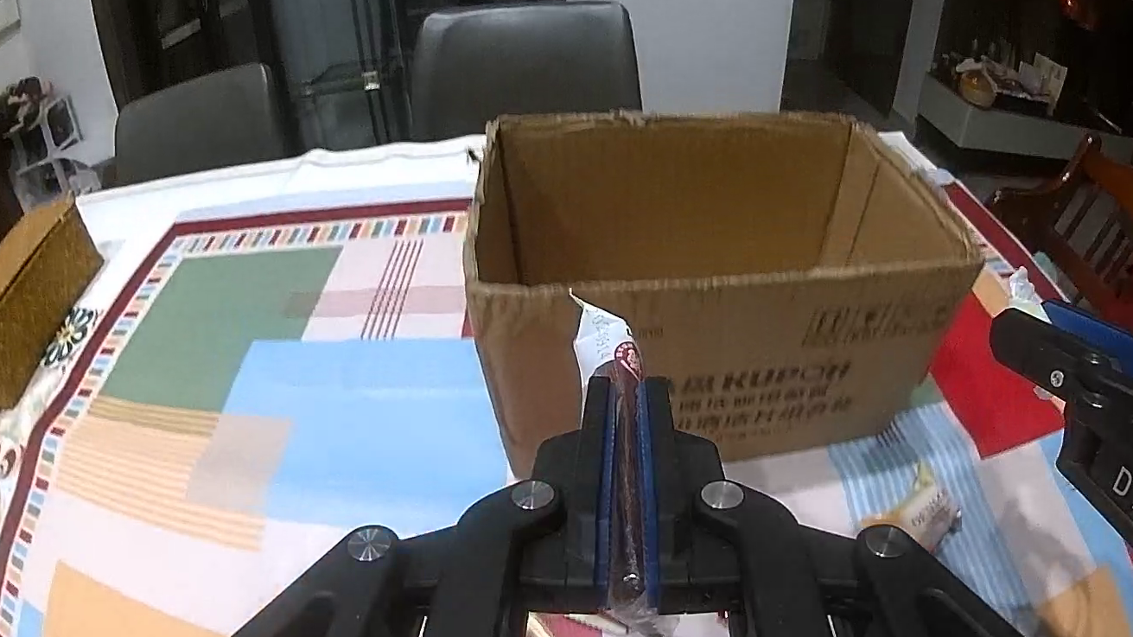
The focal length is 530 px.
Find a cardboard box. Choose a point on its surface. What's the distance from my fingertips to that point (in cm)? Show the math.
Where the fingertips would meet: at (624, 395), depth ≈ 13.1 cm
Cardboard box: at (816, 244), depth ≈ 37.5 cm
Ahead = object depth - fingertip depth = 37.5 - 13.1 = 24.4 cm
Right of the fingertips ≈ 14.1 cm
Down from the fingertips ≈ -4.4 cm
Total distance = sqrt(ahead^2 + right^2 + down^2) = sqrt(24.4^2 + 14.1^2 + (-4.4)^2) = 28.5 cm
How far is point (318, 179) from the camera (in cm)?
55.9
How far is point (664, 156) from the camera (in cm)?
31.7
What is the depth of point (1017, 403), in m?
0.308
